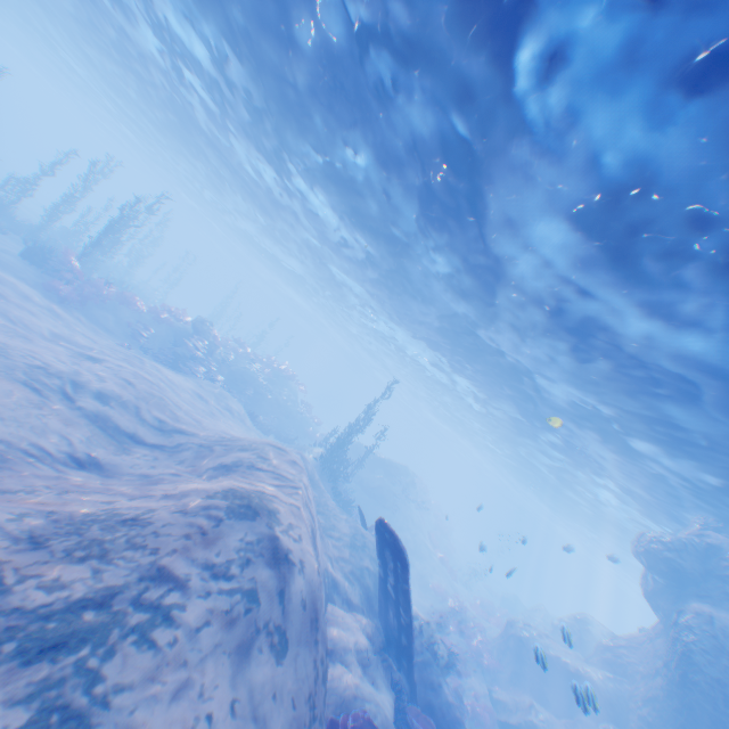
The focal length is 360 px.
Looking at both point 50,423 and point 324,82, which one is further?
point 324,82

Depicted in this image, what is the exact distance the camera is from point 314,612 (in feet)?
20.4

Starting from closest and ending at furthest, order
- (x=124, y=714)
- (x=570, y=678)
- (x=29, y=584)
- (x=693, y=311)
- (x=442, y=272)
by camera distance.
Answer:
(x=124, y=714) < (x=29, y=584) < (x=693, y=311) < (x=442, y=272) < (x=570, y=678)

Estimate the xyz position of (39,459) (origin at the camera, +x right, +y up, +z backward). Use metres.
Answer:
(-6.77, -1.98, -7.59)

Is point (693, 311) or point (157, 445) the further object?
point (157, 445)

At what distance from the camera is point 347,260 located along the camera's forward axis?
2394 cm

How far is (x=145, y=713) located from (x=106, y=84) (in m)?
43.0

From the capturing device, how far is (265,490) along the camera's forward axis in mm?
7625

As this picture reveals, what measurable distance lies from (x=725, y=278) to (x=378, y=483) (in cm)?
2662

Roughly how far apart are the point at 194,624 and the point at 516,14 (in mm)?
10574

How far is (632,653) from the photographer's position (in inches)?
674

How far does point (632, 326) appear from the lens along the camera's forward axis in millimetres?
10609

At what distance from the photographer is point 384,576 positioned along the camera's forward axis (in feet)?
34.8

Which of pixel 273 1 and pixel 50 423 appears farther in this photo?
pixel 273 1

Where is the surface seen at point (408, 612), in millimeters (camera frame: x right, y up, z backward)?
(1133, -6399, -9414)

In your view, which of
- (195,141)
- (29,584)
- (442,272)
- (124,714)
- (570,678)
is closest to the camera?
(124,714)

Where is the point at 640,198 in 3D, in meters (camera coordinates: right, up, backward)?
(5.66, 3.39, -7.46)

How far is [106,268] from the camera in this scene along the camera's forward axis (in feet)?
106

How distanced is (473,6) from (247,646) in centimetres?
1107

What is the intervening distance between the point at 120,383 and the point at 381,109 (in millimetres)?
12138

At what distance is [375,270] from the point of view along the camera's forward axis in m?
21.9

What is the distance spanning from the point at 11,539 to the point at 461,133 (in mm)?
11629

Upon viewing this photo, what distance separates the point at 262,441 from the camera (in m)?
12.0
